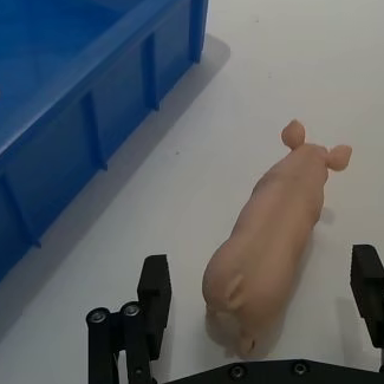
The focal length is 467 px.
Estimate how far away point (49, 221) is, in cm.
19.9
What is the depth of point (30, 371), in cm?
16.5
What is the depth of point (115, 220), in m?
0.209
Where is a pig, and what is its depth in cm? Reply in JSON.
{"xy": [279, 217], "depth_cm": 16.6}
